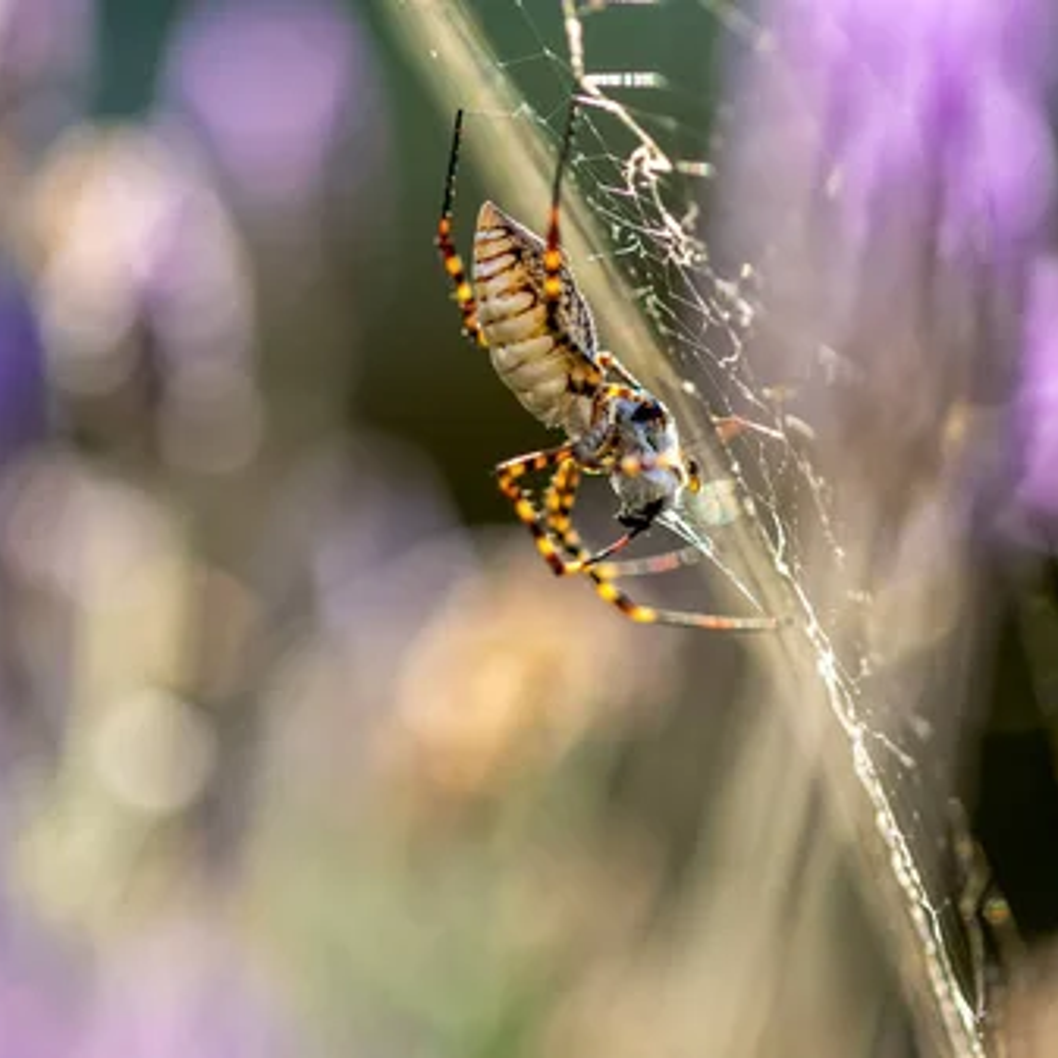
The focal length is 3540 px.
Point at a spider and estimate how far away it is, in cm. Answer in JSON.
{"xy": [569, 397], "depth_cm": 21.4}
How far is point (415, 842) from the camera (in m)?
0.220
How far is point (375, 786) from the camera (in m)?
0.220
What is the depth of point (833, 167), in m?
0.190
